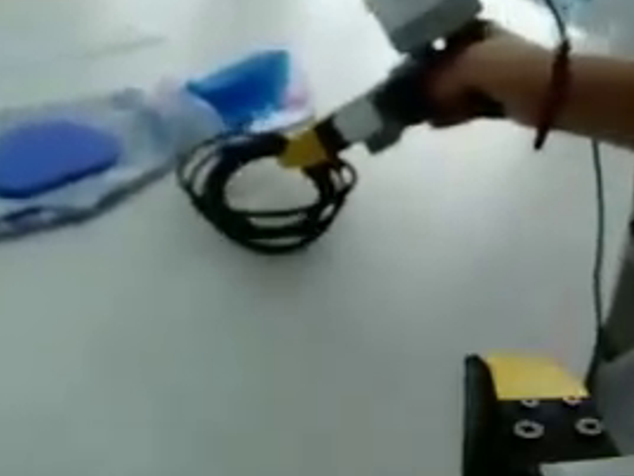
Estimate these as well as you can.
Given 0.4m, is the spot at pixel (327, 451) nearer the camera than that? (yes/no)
yes
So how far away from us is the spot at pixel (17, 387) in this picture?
approx. 0.207m
